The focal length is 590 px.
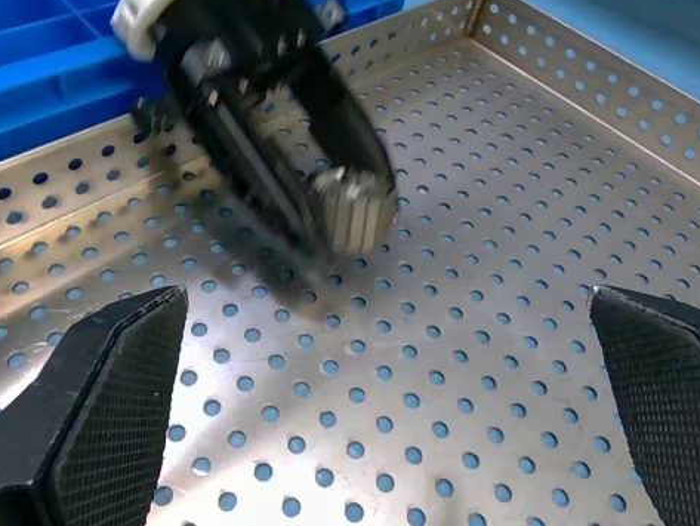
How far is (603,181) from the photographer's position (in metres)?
0.320

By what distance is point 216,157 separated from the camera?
0.693 ft

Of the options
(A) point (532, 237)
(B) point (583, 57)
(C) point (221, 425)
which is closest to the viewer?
(C) point (221, 425)

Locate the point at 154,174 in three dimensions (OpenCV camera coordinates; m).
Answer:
(-0.093, -0.042, 0.269)

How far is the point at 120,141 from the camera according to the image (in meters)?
0.245

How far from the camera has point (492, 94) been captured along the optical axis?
355mm

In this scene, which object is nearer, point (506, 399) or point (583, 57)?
point (506, 399)

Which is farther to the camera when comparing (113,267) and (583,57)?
(583,57)

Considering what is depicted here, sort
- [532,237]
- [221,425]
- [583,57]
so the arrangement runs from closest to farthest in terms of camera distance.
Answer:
[221,425], [532,237], [583,57]

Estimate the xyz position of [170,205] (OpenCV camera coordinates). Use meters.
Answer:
(-0.082, -0.026, 0.262)

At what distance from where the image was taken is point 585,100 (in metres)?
0.357

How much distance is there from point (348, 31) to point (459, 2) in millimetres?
102

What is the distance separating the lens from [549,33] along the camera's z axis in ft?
1.171

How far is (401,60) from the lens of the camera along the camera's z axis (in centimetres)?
36.3

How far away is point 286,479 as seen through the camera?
0.198m

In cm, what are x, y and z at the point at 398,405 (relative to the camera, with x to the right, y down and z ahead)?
(1.8, 5.4, 22.2)

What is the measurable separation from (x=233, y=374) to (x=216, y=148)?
0.274 ft

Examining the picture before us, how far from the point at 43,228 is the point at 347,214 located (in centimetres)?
13.2

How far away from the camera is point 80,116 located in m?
0.243

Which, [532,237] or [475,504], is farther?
[532,237]

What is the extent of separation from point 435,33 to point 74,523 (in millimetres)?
369

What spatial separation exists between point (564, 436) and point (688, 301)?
0.341ft
